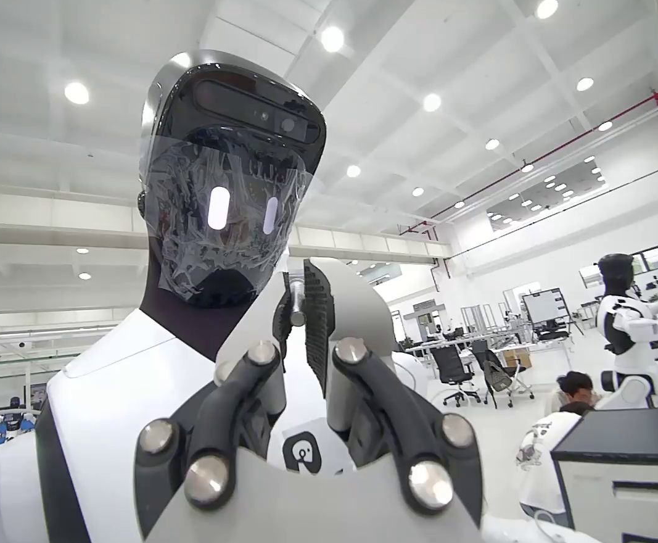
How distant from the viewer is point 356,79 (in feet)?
11.482

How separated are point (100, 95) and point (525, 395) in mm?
5704

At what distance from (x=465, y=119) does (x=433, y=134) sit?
0.487 metres

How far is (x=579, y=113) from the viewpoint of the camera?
434.6 cm

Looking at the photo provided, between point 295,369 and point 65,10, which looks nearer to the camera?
point 295,369

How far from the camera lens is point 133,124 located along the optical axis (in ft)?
11.191

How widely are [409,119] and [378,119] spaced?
1.477ft

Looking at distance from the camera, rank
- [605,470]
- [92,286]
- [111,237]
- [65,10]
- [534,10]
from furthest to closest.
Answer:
[92,286] → [111,237] → [534,10] → [65,10] → [605,470]

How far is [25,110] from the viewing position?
2940 millimetres

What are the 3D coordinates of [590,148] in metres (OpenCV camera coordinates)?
(4.153, -1.969, 4.529)

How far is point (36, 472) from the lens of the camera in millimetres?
182

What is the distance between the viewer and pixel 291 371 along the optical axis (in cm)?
25.9

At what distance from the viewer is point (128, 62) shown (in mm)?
2828

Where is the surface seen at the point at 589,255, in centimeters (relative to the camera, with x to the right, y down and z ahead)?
(409.0, -25.5, 452.3)

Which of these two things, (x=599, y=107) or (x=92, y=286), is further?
(x=92, y=286)

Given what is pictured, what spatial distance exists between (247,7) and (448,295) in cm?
578.0

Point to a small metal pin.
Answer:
(297, 300)

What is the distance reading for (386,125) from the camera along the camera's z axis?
422.2cm
